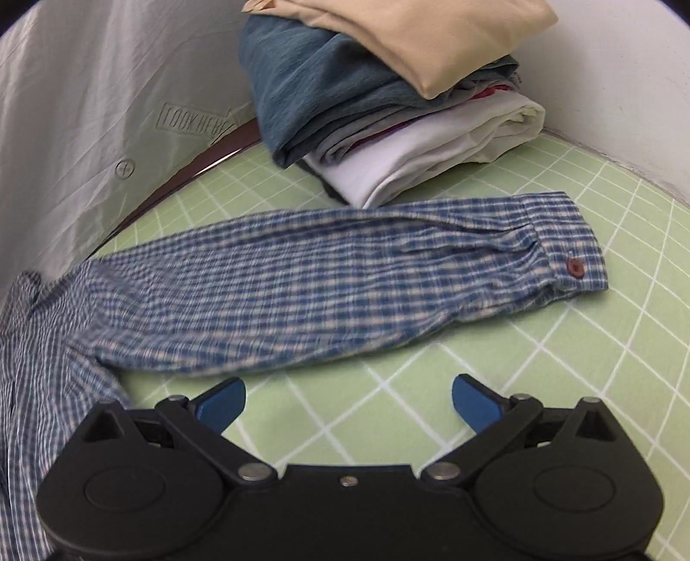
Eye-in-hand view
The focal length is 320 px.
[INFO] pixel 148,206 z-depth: 386 millimeters
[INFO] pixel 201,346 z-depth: 170 millimeters
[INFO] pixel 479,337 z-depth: 164 millimeters
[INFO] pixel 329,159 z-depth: 225 millimeters
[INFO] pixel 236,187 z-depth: 347 millimeters
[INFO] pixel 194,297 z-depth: 233 millimeters
